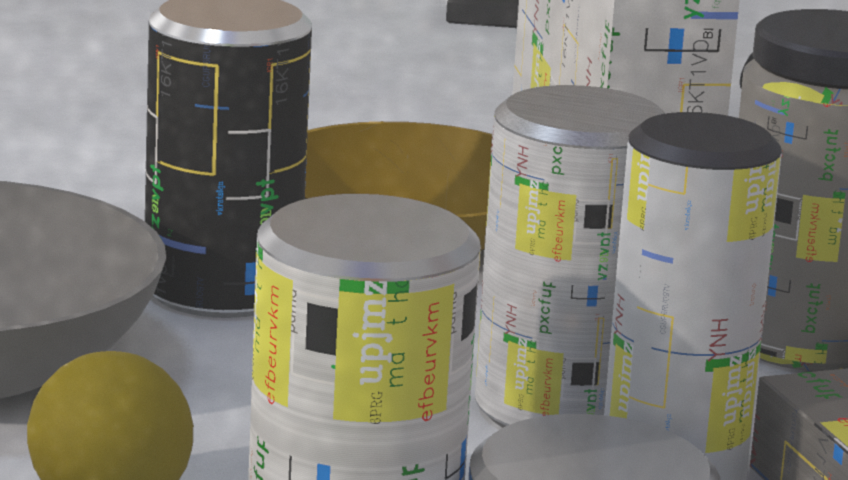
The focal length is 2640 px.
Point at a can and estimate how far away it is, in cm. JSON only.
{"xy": [694, 280], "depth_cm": 90.4}
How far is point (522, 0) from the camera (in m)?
1.300
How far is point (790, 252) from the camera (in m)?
1.046
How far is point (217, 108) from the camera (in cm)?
104.9
